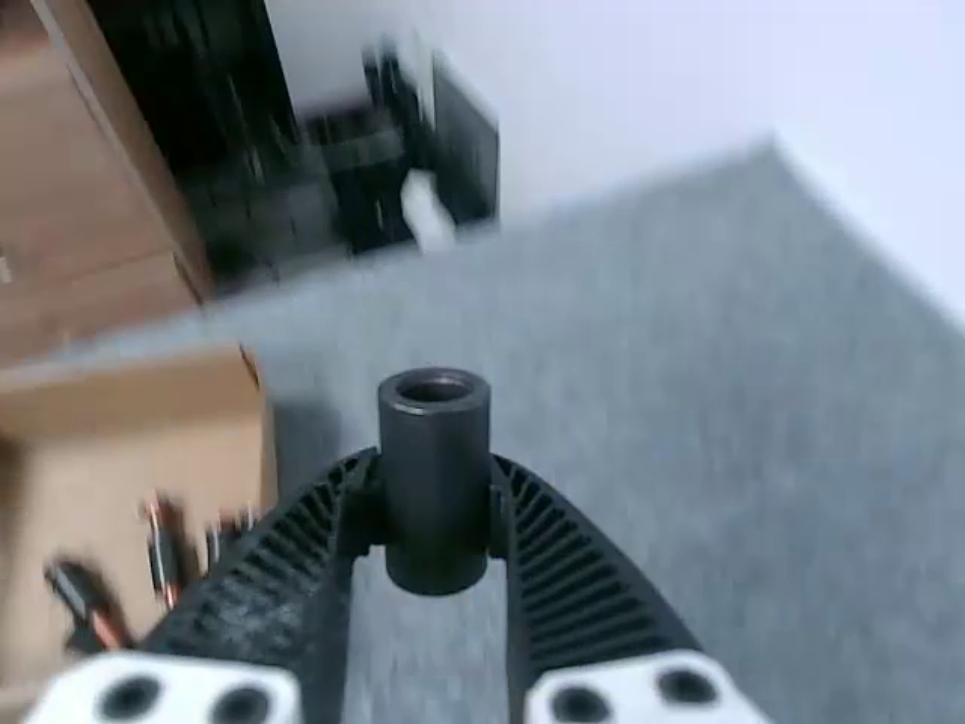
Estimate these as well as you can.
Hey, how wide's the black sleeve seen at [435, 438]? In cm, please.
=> 1.9 centimeters.
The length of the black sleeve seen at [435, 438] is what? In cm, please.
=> 4.2 centimeters.
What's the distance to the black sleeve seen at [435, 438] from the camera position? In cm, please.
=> 11.7 centimeters.
